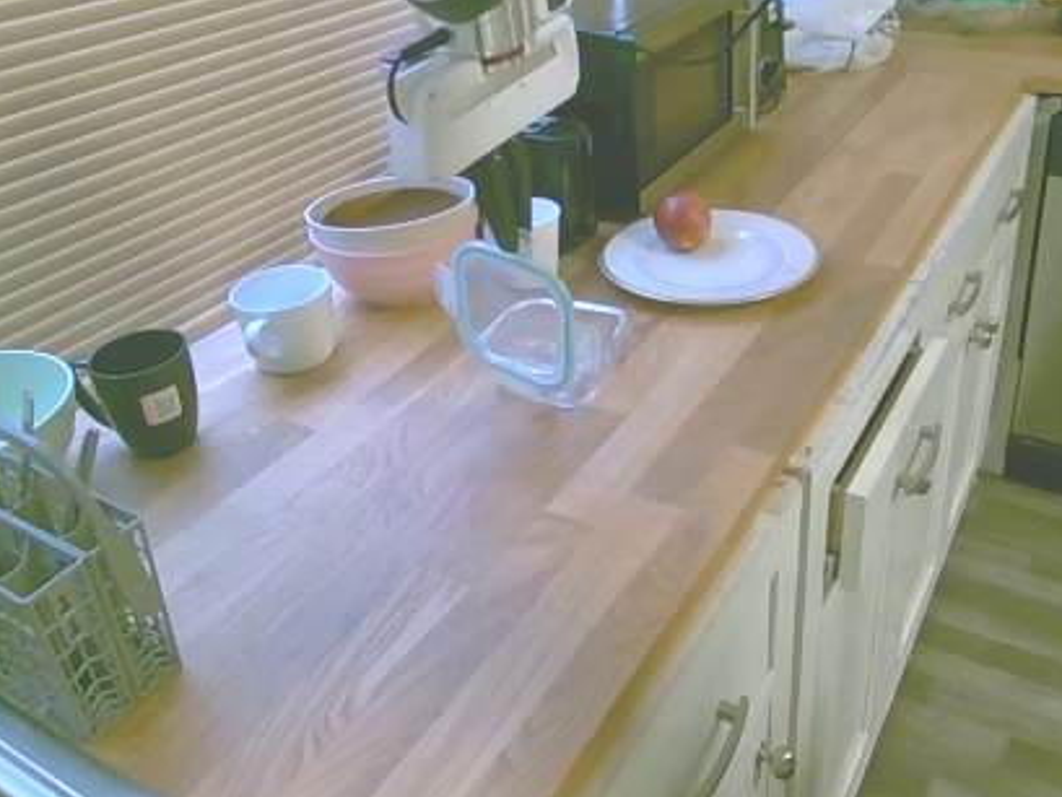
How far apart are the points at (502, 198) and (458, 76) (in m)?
0.12
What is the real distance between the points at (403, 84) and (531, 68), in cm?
12.9
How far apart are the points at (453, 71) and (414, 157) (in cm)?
6.6
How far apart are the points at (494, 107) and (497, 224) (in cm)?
10.9
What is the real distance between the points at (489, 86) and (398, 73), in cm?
8.6
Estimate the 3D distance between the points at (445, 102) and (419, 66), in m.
0.03
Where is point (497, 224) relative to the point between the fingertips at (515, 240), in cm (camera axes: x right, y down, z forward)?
-1.4, -1.2, -1.4
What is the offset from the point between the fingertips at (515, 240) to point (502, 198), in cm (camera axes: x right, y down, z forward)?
-0.8, -3.1, -4.0
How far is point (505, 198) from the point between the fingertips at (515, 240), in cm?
5.1
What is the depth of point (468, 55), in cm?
73.1
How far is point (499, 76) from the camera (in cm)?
76.6
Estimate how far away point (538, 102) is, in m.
0.81
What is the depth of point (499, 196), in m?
0.81
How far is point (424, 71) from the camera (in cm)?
70.7
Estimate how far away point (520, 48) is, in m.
0.76
